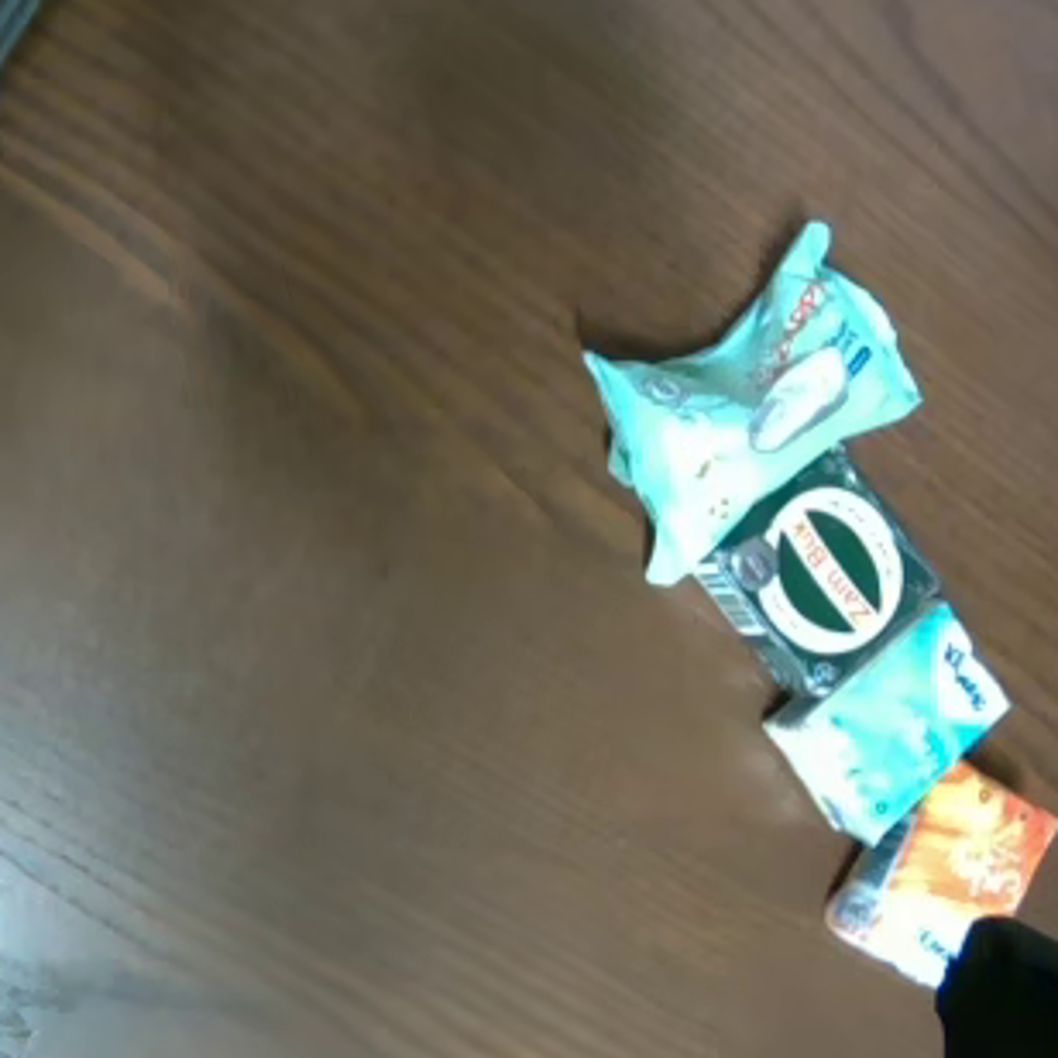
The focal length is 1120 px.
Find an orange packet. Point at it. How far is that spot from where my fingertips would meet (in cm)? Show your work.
Where the fingertips would meet: pixel (386, 985), depth ~ 9.5 cm
Orange packet: pixel (942, 877), depth ~ 38.2 cm
Ahead = object depth - fingertip depth = 38.2 - 9.5 = 28.7 cm
Right of the fingertips ~ 18.9 cm
Down from the fingertips ~ 6.5 cm
Total distance = sqrt(ahead**2 + right**2 + down**2) = sqrt(28.7**2 + 18.9**2 + 6.5**2) = 35.0 cm
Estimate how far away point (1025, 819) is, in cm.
38.8
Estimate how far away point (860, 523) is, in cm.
37.8
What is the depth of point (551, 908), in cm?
37.8
